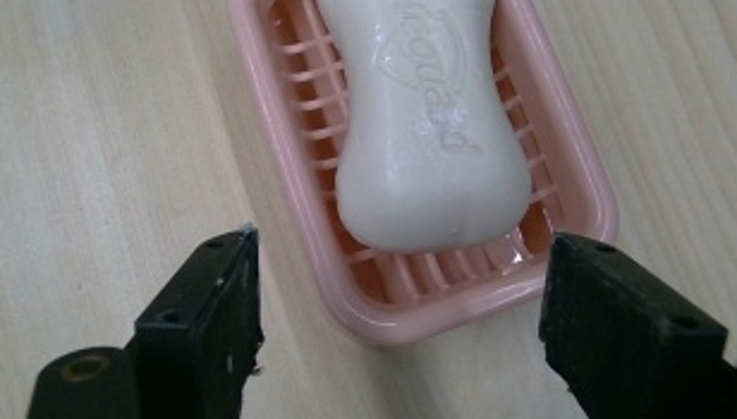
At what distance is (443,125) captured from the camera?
13.0cm

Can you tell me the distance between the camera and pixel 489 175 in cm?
13.0

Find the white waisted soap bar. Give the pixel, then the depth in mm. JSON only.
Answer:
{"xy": [424, 108], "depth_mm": 130}

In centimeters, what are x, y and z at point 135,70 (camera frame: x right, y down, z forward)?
(-8.0, -4.8, 17.7)

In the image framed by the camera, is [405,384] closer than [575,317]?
No

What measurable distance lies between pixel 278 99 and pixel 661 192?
13.3 cm

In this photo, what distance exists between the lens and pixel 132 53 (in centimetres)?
17.8

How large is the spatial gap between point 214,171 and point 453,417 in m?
0.11

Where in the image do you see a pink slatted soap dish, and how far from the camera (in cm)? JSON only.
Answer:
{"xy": [563, 144], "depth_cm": 15.1}

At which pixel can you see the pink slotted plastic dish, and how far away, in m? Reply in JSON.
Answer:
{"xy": [257, 13], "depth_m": 0.149}

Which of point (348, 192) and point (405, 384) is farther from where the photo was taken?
point (405, 384)

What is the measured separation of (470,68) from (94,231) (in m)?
0.13

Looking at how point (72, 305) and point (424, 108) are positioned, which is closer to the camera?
point (424, 108)

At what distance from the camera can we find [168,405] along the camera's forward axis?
6.8 cm

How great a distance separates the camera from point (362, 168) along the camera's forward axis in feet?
0.43

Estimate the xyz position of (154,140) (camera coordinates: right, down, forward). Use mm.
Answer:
(-72, -23, 172)

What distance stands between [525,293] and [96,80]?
0.506 feet

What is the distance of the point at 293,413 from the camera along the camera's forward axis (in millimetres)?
158

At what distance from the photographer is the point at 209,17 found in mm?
182

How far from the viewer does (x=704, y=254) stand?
0.18 m
